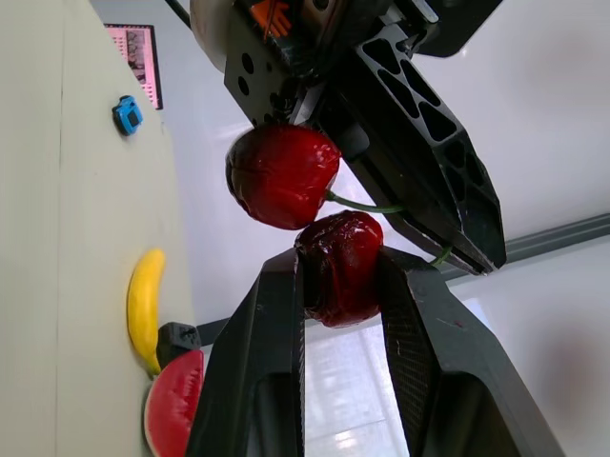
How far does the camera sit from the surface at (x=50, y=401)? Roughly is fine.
0.28 meters
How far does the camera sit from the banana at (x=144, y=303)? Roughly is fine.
0.44 meters
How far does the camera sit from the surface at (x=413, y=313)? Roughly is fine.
0.07 meters
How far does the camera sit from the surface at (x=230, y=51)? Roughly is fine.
0.11 meters
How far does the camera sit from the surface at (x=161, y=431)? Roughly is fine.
0.39 meters
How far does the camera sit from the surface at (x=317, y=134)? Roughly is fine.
0.10 meters
